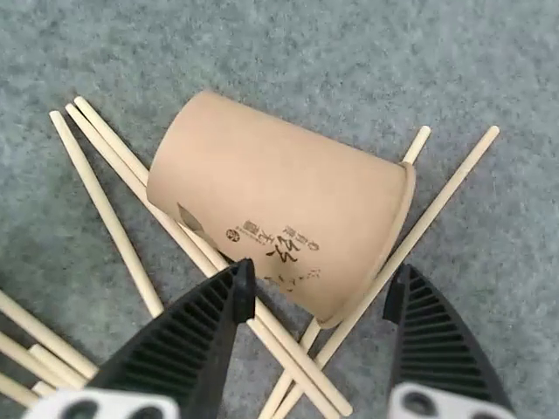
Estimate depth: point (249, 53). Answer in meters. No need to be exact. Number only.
0.22
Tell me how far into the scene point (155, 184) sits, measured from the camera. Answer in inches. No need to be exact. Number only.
6
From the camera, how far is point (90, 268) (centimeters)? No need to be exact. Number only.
19
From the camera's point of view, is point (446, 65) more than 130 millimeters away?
Yes
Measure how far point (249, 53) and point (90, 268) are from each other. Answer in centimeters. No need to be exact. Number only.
14
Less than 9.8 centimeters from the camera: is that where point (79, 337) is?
No
